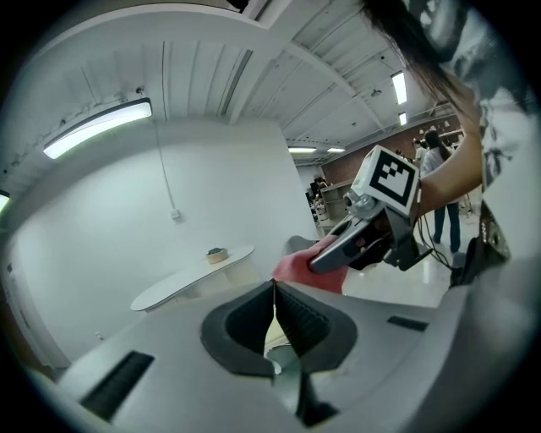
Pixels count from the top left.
Question: How much further away from here is the point at (309, 173) than the pink cloth seen at (303, 268)? Answer in a sentence.
Answer: Behind the pink cloth seen at (303, 268), at a greater camera distance, sits the point at (309, 173), by 505 centimetres.

Question: How much further away from here is the point at (370, 288) than the point at (377, 223)? Answer in a sentence.
Answer: Behind the point at (377, 223), at a greater camera distance, sits the point at (370, 288), by 111 centimetres.

Question: How much further away from here is the point at (338, 123) than the point at (297, 278)? Answer in a sentence.
Answer: Behind the point at (297, 278), at a greater camera distance, sits the point at (338, 123), by 263 centimetres.

Question: How much further away from here is the point at (314, 224) than the point at (353, 282)? Answer in a sentence.
Answer: Behind the point at (353, 282), at a greater camera distance, sits the point at (314, 224), by 80 centimetres.

Question: What's the length of the vector from the pink cloth seen at (303, 268) to the point at (314, 224)? Answer in a sentence.
Answer: The Euclidean distance from the pink cloth seen at (303, 268) to the point at (314, 224) measures 226 centimetres.

